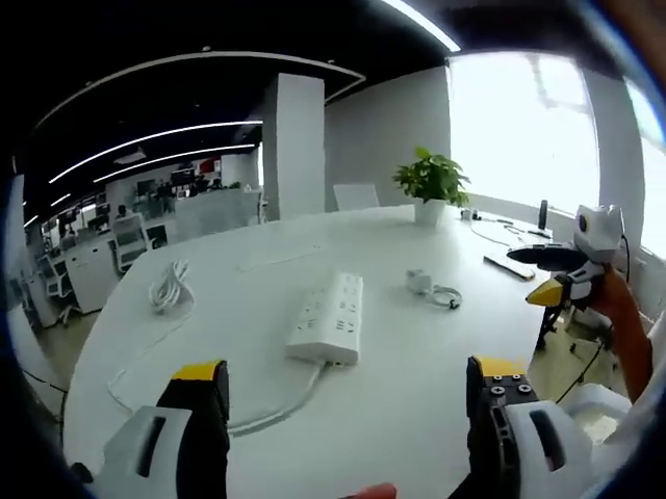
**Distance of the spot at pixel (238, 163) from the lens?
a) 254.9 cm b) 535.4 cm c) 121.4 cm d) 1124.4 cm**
b

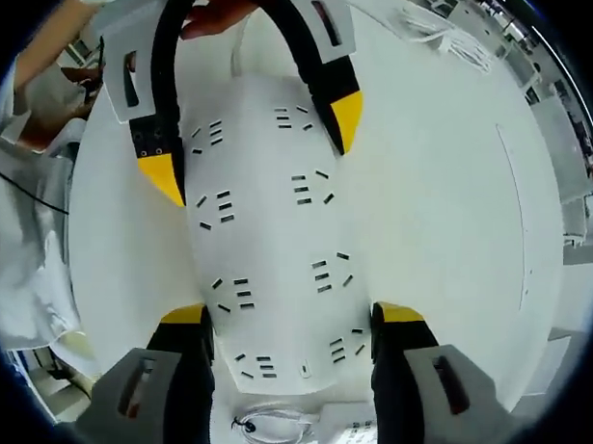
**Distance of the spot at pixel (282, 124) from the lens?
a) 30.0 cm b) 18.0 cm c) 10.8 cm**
c

